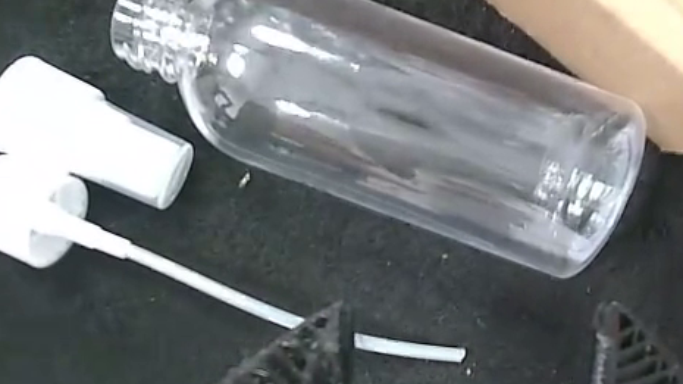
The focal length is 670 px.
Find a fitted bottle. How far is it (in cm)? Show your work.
Pixel: (340, 93)
Edge pixels: (114, 9), (624, 202)
Apparent span = √((624 − 114)² + (202 − 9)²) = 545 px
Real span ≈ 11.2 cm
Depth = focal length × real span / apparent span = 670 × 11.2 / 545 = 13.8 cm
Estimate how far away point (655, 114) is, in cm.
14.4
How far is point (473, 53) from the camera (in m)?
0.141
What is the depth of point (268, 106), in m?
0.134
